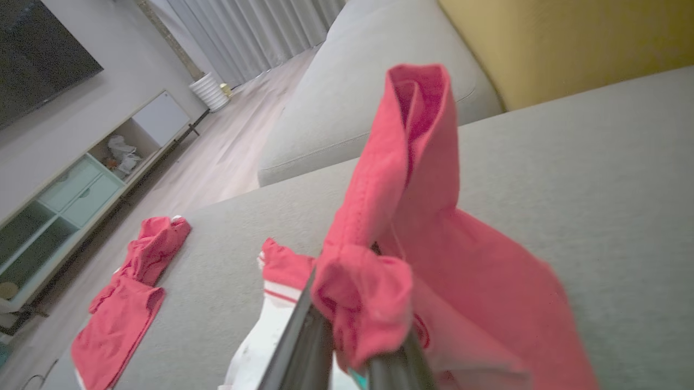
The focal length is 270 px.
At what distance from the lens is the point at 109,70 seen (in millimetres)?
2457

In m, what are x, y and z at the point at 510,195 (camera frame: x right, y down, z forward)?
(0.147, 0.001, 0.240)

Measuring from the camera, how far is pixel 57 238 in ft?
5.358

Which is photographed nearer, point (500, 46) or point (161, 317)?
point (161, 317)

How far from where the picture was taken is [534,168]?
0.253 meters

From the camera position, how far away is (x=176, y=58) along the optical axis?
10.439 ft

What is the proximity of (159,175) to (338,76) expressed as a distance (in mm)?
2383

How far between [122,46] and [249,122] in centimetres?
162.0

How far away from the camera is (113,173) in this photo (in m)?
1.969

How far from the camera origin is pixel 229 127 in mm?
2493

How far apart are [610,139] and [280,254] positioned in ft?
1.066

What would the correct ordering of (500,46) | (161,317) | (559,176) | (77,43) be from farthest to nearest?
1. (77,43)
2. (500,46)
3. (161,317)
4. (559,176)

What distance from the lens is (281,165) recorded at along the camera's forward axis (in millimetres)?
634

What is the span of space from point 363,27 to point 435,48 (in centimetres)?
53.1

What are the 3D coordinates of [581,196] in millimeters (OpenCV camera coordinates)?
(189, 1, 212)

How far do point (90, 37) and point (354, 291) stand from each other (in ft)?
11.613

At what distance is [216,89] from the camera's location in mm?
3260

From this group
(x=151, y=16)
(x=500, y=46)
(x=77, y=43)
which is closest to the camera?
(x=500, y=46)

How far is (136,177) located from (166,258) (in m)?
2.194

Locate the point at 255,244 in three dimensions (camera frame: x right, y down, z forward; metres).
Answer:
(-0.124, 0.067, 0.357)

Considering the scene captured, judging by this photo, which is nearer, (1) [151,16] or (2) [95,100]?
(2) [95,100]

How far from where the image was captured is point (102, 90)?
2.358 metres

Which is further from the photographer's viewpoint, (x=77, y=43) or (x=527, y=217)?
(x=77, y=43)
